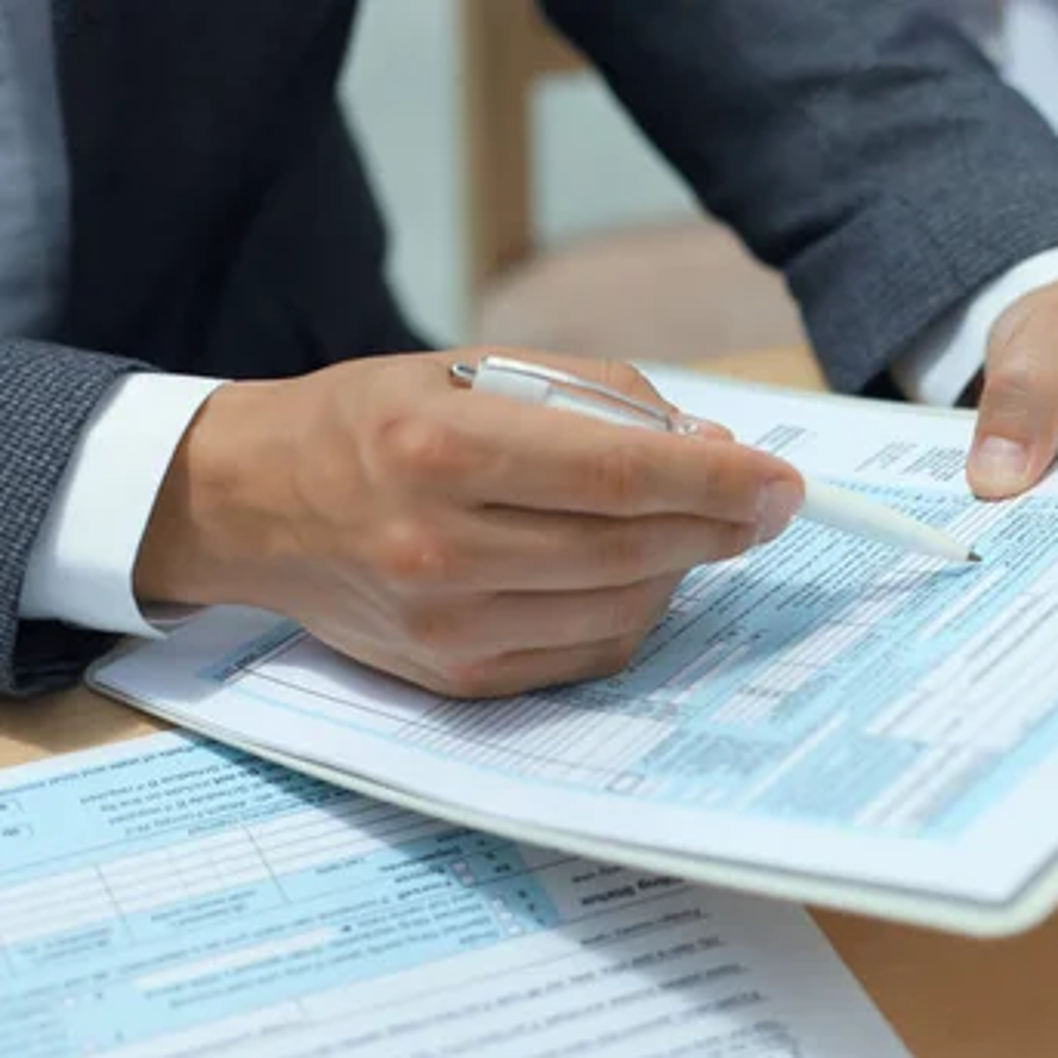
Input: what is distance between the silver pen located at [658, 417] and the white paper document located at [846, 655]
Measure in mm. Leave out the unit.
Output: 81
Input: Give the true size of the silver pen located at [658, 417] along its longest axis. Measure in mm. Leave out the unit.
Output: 146
